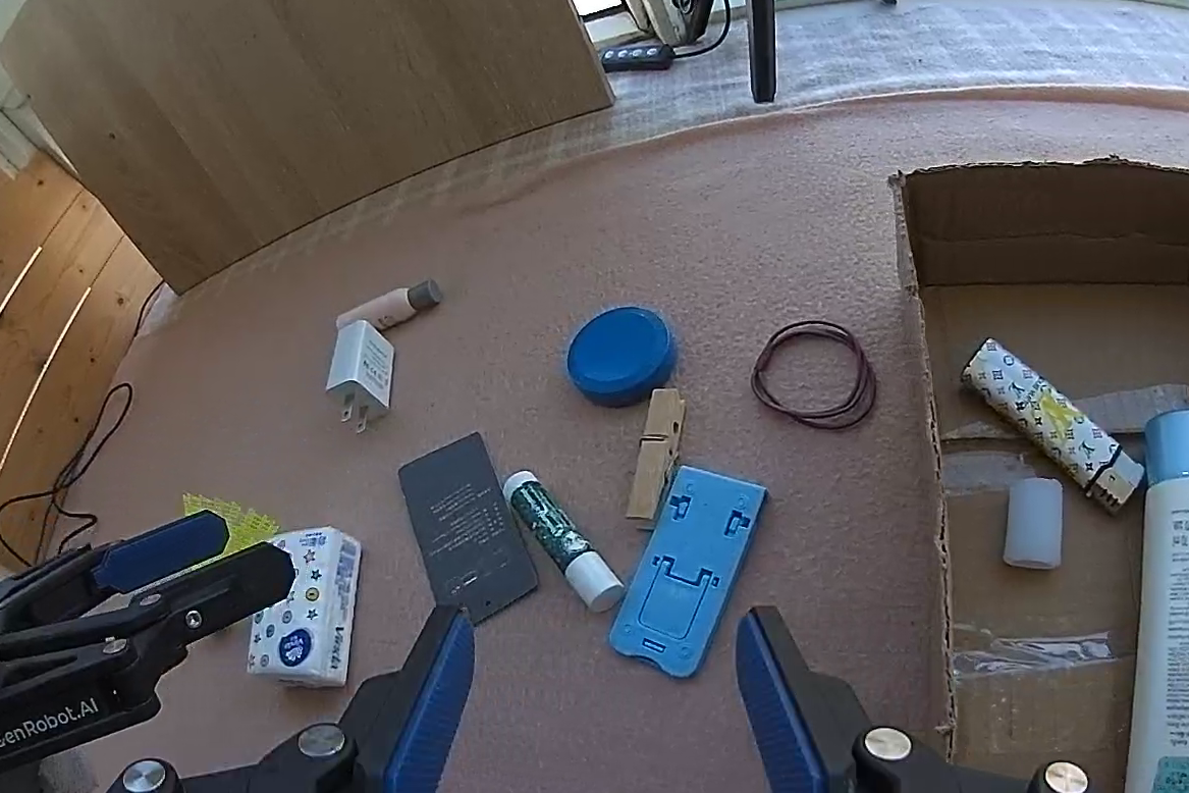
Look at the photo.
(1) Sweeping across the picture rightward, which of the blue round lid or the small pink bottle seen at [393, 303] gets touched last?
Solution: The blue round lid
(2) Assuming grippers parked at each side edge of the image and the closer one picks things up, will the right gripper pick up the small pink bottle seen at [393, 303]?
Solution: No
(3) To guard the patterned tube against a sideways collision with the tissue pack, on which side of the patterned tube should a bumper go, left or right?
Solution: Left
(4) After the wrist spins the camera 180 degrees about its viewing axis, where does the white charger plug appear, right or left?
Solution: Right
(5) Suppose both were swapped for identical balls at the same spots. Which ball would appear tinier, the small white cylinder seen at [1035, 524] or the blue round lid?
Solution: The blue round lid
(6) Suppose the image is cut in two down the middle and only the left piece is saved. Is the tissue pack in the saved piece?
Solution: Yes
